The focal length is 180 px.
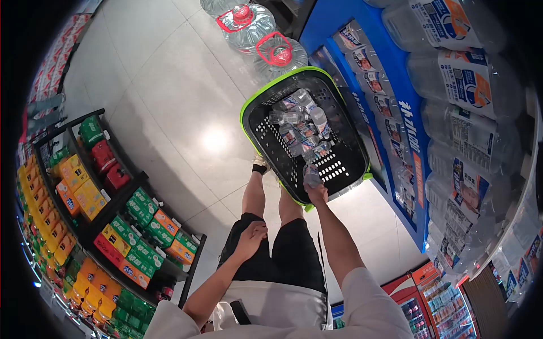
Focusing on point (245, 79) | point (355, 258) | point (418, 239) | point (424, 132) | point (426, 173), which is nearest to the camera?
point (424, 132)

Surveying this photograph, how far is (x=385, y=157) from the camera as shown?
1.756ft

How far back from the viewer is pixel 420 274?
1698 mm

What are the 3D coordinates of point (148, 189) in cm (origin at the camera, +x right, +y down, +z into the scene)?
(-111.5, 7.1, 113.3)

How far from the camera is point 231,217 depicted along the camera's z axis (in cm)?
134.2

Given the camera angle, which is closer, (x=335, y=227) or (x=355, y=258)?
(x=355, y=258)

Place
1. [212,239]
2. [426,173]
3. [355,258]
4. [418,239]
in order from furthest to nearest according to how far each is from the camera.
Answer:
[212,239] > [418,239] > [355,258] > [426,173]

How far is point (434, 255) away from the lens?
35.3cm

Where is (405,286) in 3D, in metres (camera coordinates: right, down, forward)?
(1.763, 1.520, 1.709)

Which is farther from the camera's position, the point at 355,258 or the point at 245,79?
the point at 245,79

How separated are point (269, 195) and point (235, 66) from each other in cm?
81.1

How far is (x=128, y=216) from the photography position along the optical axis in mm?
910

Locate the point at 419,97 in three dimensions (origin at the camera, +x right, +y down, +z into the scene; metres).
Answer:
(0.224, -0.138, 0.197)

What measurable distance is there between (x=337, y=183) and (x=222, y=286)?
62.2 centimetres

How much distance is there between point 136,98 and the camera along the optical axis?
2.703 feet

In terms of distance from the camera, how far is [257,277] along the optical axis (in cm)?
44.5

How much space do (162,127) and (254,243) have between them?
1.03m

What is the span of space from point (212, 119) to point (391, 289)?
3.04 m

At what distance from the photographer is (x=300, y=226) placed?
26.35 inches

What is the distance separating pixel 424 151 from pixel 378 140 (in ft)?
0.87

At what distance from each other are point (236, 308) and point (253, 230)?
22.9 cm

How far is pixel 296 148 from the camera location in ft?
3.02
